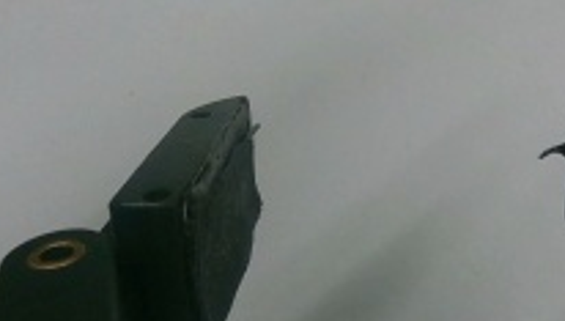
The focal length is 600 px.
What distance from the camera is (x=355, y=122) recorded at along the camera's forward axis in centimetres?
16.5

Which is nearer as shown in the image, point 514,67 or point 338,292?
point 338,292

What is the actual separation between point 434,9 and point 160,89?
0.085 meters

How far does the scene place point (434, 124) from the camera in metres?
0.164

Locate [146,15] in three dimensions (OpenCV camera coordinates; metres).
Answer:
(-0.039, -0.042, 0.180)

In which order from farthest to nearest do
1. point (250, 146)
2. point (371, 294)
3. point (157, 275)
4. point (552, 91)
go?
1. point (552, 91)
2. point (371, 294)
3. point (250, 146)
4. point (157, 275)

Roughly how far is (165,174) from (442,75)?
0.361 feet

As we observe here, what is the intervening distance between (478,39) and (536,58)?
19 mm

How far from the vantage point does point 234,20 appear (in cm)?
17.9

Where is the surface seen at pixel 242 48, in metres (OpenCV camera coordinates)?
(-0.011, -0.033, 0.175)

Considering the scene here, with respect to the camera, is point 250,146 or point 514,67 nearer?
point 250,146

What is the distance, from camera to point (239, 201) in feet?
0.329

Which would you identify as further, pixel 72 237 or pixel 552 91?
pixel 552 91

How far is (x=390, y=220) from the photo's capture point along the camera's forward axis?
0.152 metres

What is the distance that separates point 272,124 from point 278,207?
0.078 ft

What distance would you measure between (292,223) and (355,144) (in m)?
0.028

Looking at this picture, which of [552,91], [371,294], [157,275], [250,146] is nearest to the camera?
[157,275]

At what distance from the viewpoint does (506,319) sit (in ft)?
0.463

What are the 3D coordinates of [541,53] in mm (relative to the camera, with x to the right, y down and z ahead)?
(80, -33, 173)

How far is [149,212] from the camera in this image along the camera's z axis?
0.077 metres

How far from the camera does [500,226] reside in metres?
0.151

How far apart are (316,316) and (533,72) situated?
0.318ft

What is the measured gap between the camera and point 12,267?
0.075 m
